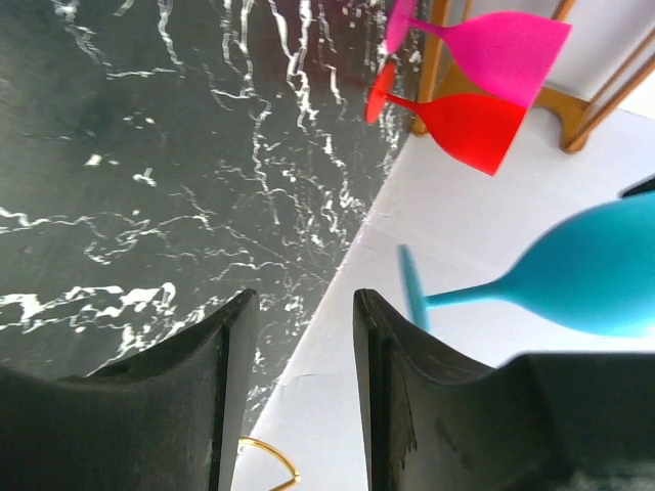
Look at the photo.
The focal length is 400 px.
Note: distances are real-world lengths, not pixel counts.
Input: Can you estimate how far pixel (191, 257) is from pixel (539, 33)?
Output: 369 mm
Input: Depth comparison between pixel (590, 252) and pixel (61, 203): which is farther?
Output: pixel (590, 252)
Input: What is the distance between the camera and pixel (200, 253)?
Output: 294 mm
Input: Straight-line distance, pixel (374, 325) to pixel (200, 253)?
Output: 215 mm
